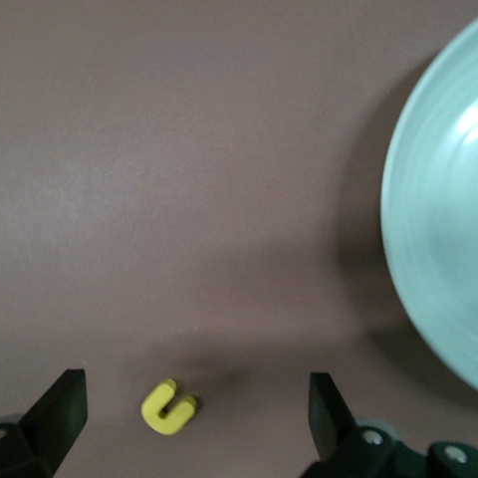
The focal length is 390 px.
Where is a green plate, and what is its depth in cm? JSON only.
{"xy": [461, 196], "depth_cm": 19.0}
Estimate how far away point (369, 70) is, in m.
0.195
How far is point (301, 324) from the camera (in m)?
0.203
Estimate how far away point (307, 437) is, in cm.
20.6
